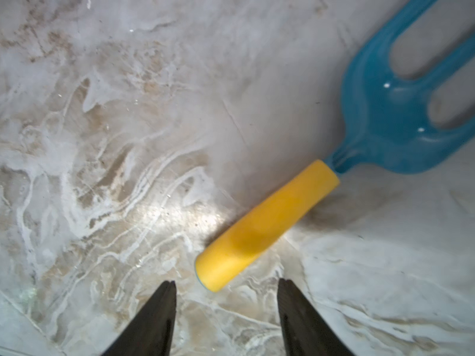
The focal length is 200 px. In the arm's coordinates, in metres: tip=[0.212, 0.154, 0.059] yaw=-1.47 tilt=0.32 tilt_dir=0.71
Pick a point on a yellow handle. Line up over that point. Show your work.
Yellow handle: at (235, 250)
Spot straight below the gripper: (237, 255)
Gap right in the picture ≈ -0.002 m
Gap up in the picture ≈ 0.003 m
Picture right, in the arm's axes = (cos(yaw), sin(yaw)) = (cos(-1.47), sin(-1.47)) = (0.101, -0.995)
Picture up, in the arm's axes = (-sin(yaw), cos(yaw)) = (0.995, 0.101)
Move = gap right × picture right + gap up × picture up = -0.002 × (0.101, -0.995) + 0.003 × (0.995, 0.101) = (0.003, 0.002) m
Target = tip + move = (0.212, 0.154) + (0.003, 0.002) = (0.215, 0.156) m
Distance to move = √(0.003² + 0.002²) = 0.004 m
Lined up before moving (within 0.02 m)? 0.004 < 0.02, so yes
